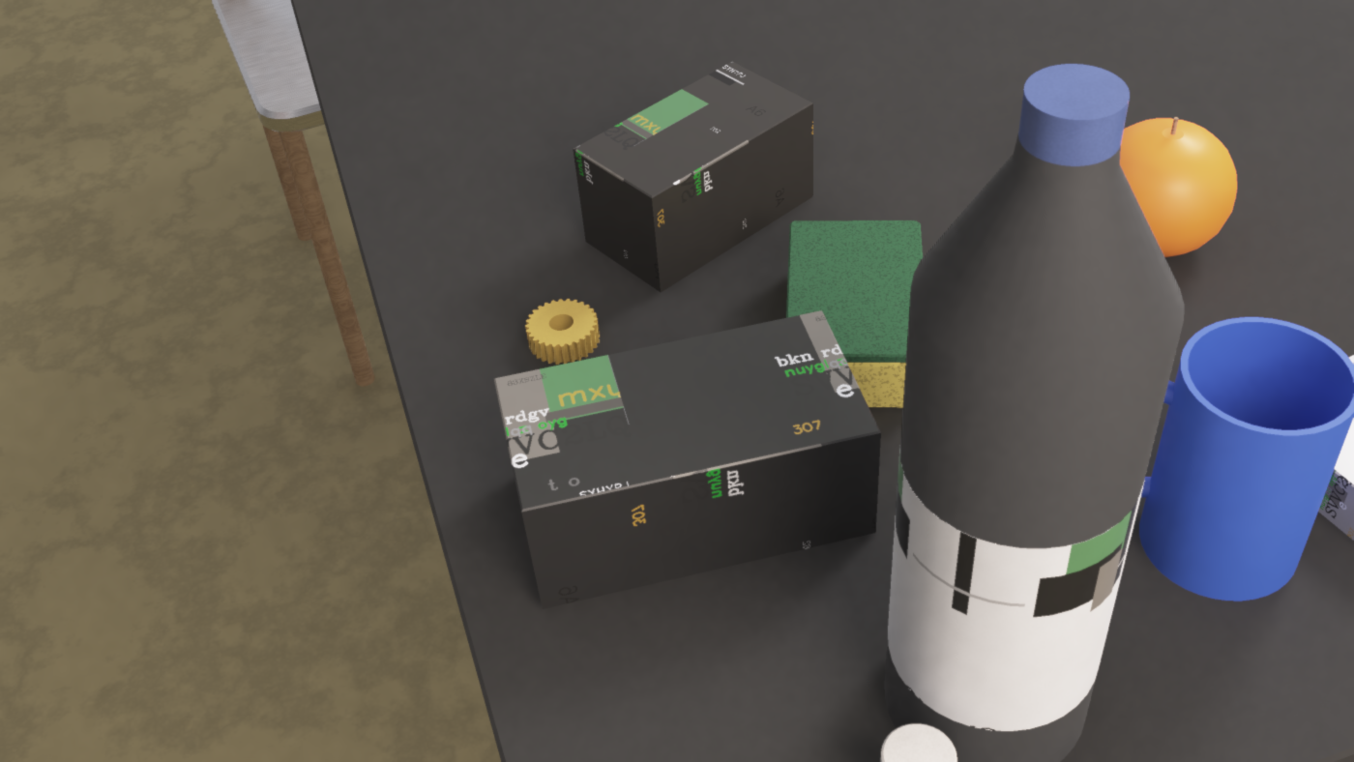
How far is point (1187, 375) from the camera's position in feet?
1.989

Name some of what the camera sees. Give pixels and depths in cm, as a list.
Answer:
- bottle [1027,431]: 45.0 cm
- sponge [859,294]: 76.7 cm

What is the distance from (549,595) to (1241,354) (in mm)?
338

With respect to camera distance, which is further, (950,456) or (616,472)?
(616,472)

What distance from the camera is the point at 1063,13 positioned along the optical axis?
1.040 metres

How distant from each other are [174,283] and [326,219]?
52.1 cm

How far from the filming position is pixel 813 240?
2.634 feet

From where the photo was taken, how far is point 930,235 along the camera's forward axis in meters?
0.863

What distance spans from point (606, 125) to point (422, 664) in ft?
2.958

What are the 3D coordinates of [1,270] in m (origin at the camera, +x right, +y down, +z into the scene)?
(-1.090, -0.179, 2.277)

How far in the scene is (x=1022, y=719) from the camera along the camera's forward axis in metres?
0.563

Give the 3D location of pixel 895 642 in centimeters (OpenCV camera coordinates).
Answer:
(9.0, 10.8, 58.4)

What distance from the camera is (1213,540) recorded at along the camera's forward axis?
2.072 feet

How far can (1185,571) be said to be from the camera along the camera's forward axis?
0.654m

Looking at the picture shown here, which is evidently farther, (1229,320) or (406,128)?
(406,128)

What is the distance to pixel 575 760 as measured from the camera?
0.616 meters

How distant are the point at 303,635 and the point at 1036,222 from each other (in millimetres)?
1449

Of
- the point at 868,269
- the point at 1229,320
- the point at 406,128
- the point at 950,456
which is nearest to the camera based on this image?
the point at 950,456
